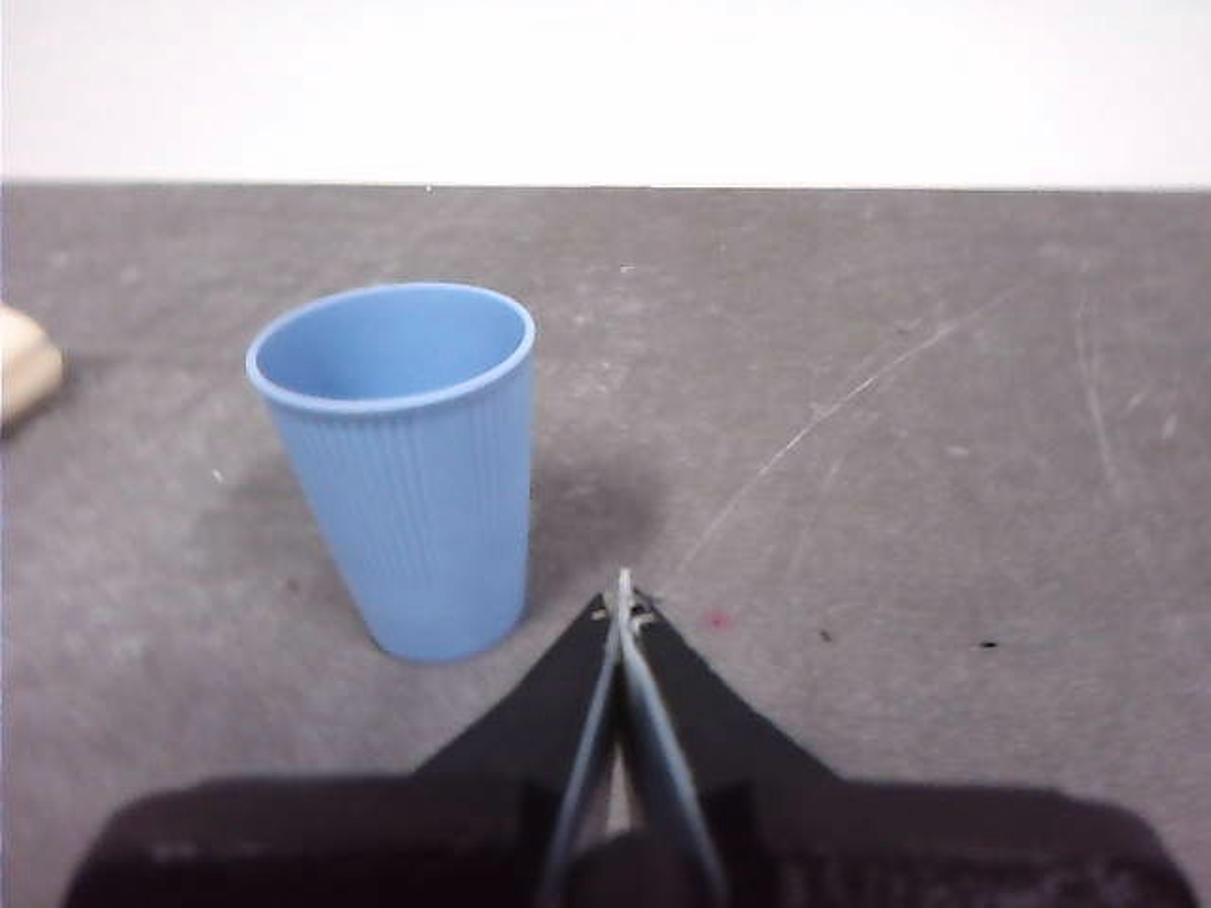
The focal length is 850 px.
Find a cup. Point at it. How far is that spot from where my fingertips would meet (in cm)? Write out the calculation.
Where the fingertips would meet: at (619, 616), depth ≈ 13.4 cm
Cup: at (402, 464), depth ≈ 23.1 cm
Ahead = object depth - fingertip depth = 23.1 - 13.4 = 9.7 cm
Right of the fingertips ≈ -5.9 cm
Down from the fingertips ≈ -2.2 cm
Straight-line distance = sqrt(ahead^2 + right^2 + down^2) = sqrt(9.7^2 + (-5.9)^2 + (-2.2)^2) = 11.6 cm
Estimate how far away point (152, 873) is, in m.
0.052
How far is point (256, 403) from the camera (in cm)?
43.8
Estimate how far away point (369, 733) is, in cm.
26.6
